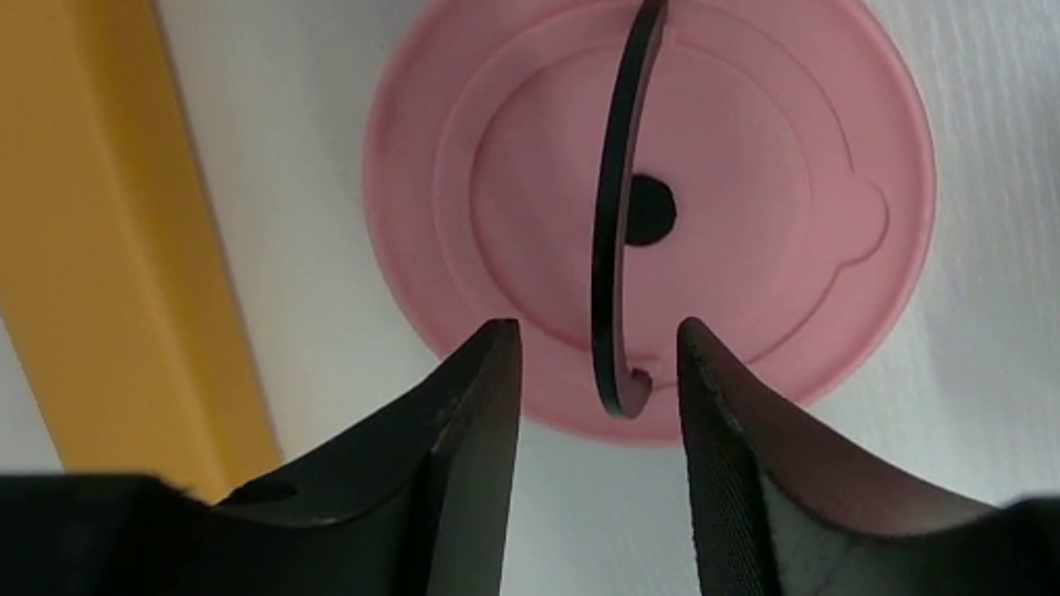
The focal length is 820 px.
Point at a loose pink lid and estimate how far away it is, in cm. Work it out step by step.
Pixel: (788, 146)
Edge pixels: (377, 257), (914, 92)
Apparent size = sqrt((914 - 377)^2 + (257 - 92)^2) = 562 px
True size ≈ 11.9 cm
Depth = focal length * true size / apparent size = 820 * 11.9 / 562 = 17.4 cm
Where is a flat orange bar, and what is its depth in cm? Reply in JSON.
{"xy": [96, 146], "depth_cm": 17.6}
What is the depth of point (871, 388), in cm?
20.3
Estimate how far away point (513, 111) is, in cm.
17.0
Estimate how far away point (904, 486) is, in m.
0.07
